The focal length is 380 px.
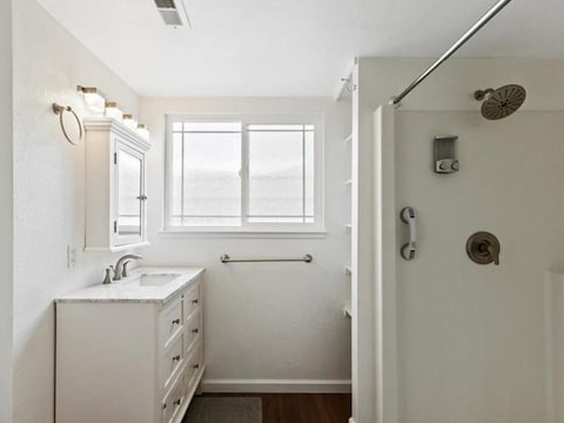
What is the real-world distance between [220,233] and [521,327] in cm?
209

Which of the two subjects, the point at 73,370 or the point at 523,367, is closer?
the point at 73,370

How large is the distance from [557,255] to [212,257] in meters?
2.28

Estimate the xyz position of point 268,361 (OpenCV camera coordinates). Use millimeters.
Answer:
(-109, 1170, 2933)

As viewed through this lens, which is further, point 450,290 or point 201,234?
point 201,234

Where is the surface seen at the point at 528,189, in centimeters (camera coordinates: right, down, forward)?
(146, -13, 233)

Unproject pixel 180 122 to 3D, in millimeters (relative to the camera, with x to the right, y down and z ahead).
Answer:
(-826, -715, 3087)

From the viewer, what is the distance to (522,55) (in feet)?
7.66

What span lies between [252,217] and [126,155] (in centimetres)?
111

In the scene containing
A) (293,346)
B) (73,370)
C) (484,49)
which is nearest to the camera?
(73,370)

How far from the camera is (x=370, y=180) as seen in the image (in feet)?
7.58

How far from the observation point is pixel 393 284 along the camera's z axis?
7.10 ft

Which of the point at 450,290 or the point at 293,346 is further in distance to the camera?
the point at 293,346

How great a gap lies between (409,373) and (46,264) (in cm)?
205

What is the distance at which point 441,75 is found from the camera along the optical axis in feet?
7.65

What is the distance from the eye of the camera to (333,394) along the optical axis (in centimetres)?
289

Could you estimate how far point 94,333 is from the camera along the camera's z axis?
179 centimetres

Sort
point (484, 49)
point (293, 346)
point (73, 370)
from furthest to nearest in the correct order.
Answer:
point (293, 346) → point (484, 49) → point (73, 370)

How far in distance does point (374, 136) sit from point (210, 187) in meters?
1.40

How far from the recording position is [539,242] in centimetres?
232

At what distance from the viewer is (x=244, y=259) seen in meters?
2.97

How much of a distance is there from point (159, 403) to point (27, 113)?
4.77 feet

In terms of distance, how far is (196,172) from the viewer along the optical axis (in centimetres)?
310
